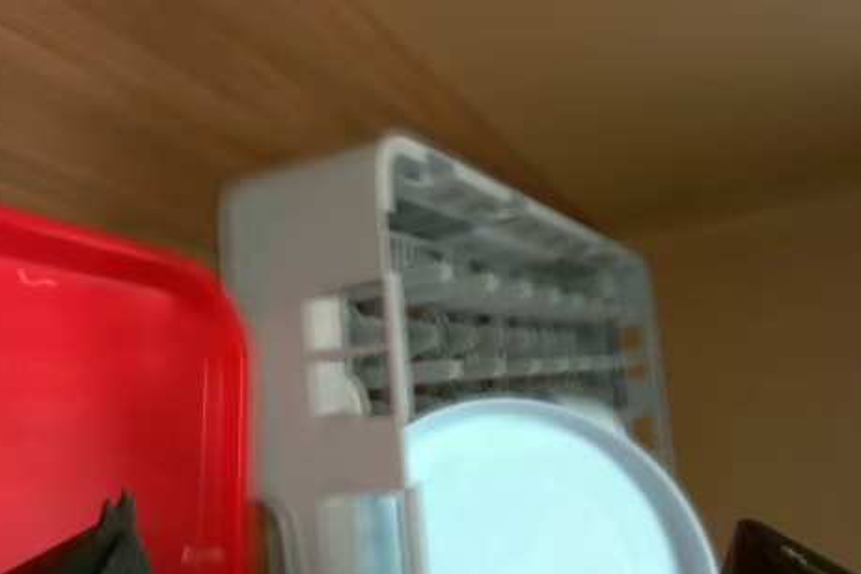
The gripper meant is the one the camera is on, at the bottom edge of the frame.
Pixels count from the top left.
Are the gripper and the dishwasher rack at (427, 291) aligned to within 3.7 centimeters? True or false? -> False.
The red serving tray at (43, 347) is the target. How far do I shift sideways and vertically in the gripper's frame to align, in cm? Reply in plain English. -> The alignment correction needed for the red serving tray at (43, 347) in the gripper's own frame is 15.7 centimeters to the left and 3.8 centimeters down.
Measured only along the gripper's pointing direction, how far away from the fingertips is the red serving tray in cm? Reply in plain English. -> The forward distance from the fingertips along the gripper's axis to the red serving tray is 14.3 centimeters.
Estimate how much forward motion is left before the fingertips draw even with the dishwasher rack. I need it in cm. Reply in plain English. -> The dishwasher rack lies ahead of the gripper tips, along the gripper axis, by 29.8 centimeters.
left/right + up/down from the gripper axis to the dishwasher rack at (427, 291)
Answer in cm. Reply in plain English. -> The in-plane displacement from the gripper axis to the dishwasher rack at (427, 291) amounts to 0.5 centimeters to the left and 7.5 centimeters down.
